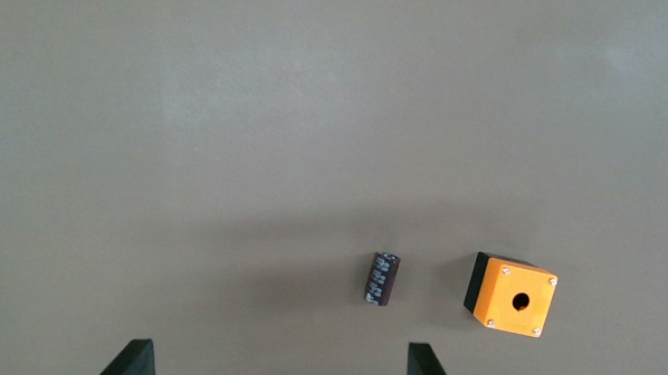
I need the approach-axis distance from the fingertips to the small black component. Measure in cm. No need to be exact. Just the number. 35
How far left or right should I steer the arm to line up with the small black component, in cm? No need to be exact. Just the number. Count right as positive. 10
